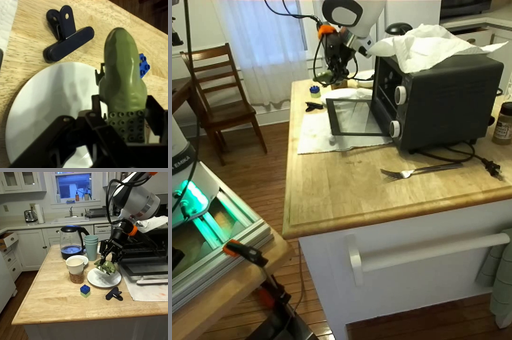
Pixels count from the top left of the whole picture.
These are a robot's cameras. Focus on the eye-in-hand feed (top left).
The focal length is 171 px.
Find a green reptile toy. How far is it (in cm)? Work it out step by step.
Position in the image: (122, 70)
Edge pixels: (99, 91), (144, 82)
Size in the image = √((144 − 99)² + (91 − 82)²) = 46 px
Real size ≈ 4.0 cm
Distance from the camera = focal length × real size ÷ size in the image = 171 × 4.0 ÷ 46 = 14.9 cm
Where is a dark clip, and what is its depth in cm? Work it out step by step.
Position in the image: (69, 44)
Edge pixels: (47, 11), (73, 51)
Size in the image = √((73 − 47)² + (51 − 11)²) = 48 px
Real size ≈ 6.0 cm
Distance from the camera = focal length × real size ÷ size in the image = 171 × 6.0 ÷ 48 = 21.4 cm
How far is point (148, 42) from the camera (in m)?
0.349
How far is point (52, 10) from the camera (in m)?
0.224
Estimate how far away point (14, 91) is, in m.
0.203
